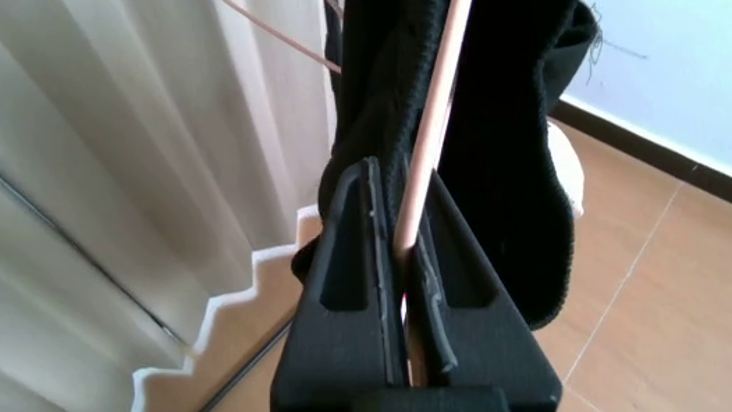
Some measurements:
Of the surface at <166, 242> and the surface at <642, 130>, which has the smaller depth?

The surface at <166, 242>

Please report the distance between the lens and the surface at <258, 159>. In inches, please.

40.6 inches

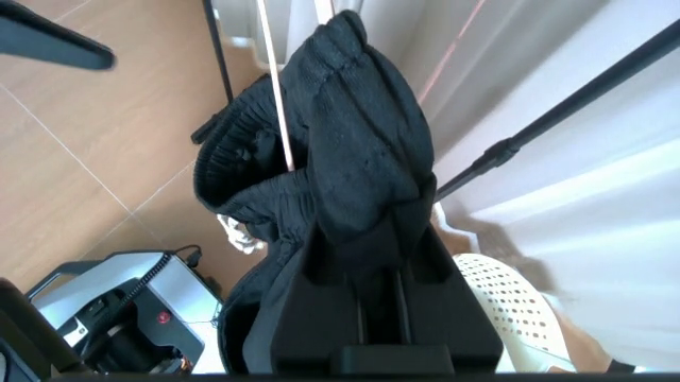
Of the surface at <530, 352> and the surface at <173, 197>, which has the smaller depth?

The surface at <530, 352>

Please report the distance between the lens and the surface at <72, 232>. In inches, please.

44.8 inches

